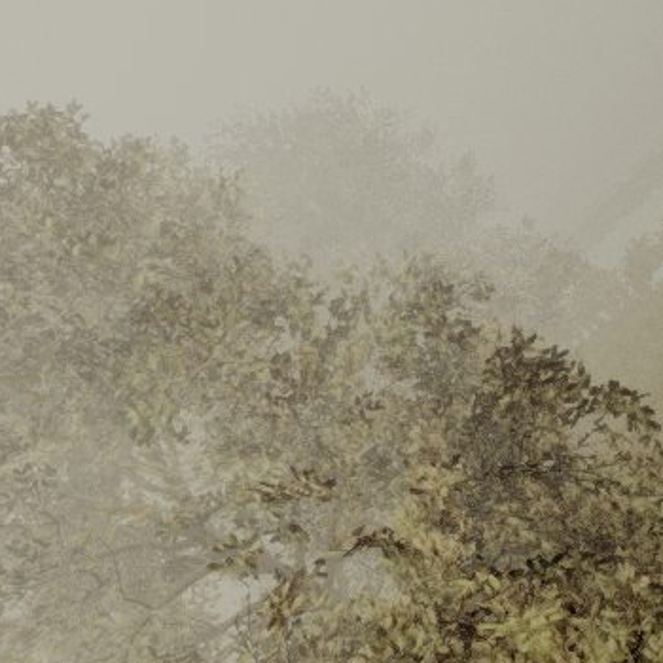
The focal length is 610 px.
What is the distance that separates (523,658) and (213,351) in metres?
3.91

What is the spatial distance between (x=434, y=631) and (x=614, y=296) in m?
20.9

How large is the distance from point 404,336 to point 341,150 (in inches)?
562

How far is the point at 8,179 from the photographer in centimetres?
700

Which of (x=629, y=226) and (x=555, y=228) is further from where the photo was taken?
(x=555, y=228)

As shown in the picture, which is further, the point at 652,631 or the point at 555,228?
the point at 555,228

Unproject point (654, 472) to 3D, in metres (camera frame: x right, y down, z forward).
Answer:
(3.57, 1.55, 6.28)

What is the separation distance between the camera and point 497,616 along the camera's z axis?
14.7 feet

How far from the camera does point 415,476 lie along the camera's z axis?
5.10 meters

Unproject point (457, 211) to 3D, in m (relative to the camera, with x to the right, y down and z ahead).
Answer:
(5.00, -4.73, 22.96)

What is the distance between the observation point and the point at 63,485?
21.4 feet

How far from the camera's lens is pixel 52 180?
6.87 metres

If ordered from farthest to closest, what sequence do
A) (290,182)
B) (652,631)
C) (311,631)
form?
(290,182)
(311,631)
(652,631)

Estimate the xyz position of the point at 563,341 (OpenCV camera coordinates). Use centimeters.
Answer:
(997, 40, 2468)

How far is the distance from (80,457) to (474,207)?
62.4 ft

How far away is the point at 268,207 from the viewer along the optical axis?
11.3 meters

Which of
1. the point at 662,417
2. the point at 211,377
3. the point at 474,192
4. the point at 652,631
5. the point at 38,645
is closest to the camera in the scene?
the point at 652,631

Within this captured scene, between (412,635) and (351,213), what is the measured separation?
56.2 feet

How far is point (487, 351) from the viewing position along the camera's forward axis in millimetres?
8228

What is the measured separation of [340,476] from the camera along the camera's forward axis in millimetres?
7847

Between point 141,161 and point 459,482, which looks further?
point 141,161
